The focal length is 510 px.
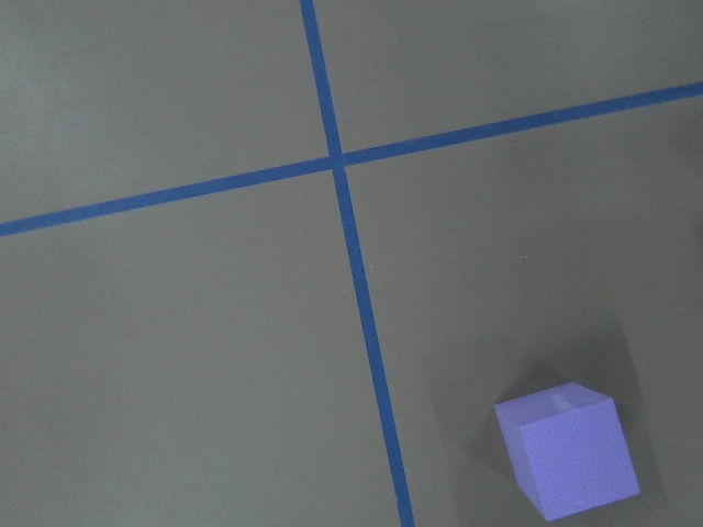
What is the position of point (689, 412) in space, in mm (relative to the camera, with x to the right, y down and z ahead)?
(251, 109, 376)

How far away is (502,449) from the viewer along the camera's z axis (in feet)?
1.244

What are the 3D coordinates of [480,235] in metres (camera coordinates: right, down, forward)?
(0.097, -0.023, 0.385)

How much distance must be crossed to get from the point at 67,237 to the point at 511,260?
34.0 cm

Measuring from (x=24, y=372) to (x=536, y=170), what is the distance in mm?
420

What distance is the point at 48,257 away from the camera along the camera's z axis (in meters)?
0.393

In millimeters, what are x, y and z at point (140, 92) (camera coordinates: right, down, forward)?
(-164, -134, 395)

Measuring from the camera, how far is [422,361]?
1.256ft

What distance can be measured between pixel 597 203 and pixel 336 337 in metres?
0.221

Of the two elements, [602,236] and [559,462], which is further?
[602,236]

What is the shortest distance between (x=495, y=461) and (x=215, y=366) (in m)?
0.221

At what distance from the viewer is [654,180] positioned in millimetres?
384

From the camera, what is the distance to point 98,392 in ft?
1.273

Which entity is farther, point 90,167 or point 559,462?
point 90,167

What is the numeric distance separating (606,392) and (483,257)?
0.444 ft

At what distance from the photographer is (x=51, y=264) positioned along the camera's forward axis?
39.2 cm

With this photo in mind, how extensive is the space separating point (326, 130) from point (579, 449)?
282 mm

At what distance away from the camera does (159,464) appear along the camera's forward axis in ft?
1.261

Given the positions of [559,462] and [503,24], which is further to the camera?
[503,24]

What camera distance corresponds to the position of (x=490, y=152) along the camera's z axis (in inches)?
15.25

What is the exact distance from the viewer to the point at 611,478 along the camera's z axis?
1.039 feet
